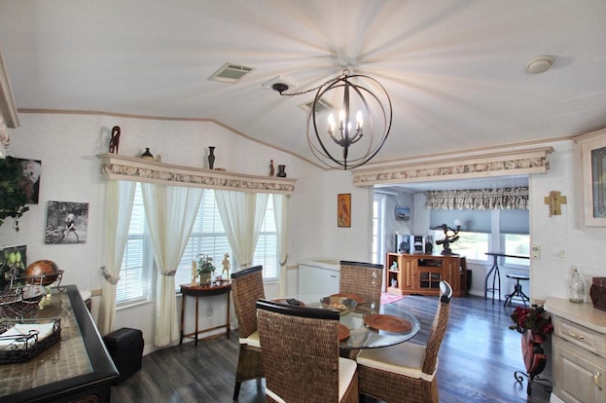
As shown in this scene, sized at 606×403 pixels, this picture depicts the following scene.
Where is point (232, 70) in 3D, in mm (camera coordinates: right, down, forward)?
(-576, -1073, 2389)

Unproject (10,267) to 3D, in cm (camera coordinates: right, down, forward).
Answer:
(-213, 48, 210)

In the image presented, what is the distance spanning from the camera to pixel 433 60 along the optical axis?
2.07 m

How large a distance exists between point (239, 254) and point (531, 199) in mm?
3537

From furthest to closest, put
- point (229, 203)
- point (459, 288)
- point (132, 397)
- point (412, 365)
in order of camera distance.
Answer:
point (459, 288) > point (229, 203) > point (132, 397) > point (412, 365)

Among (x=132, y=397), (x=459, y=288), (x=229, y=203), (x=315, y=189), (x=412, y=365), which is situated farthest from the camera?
(x=459, y=288)

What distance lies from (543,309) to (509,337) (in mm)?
1591

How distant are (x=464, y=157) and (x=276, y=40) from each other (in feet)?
8.84

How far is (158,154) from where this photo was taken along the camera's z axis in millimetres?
3450

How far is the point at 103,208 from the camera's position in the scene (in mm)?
3038

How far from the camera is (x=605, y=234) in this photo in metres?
2.60

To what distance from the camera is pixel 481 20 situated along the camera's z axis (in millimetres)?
1636

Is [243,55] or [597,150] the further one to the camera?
[597,150]

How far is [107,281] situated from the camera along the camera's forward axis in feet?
9.77

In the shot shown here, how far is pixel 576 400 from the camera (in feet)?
7.48

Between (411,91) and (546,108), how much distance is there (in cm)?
115

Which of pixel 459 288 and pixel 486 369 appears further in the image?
pixel 459 288

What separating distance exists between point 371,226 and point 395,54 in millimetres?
3023

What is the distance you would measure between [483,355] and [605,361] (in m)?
1.47

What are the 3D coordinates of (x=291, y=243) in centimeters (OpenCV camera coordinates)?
(-19, 69, 475)

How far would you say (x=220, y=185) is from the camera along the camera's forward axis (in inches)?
150

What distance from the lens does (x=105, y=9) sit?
1.51 m

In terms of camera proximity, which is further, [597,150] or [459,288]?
[459,288]
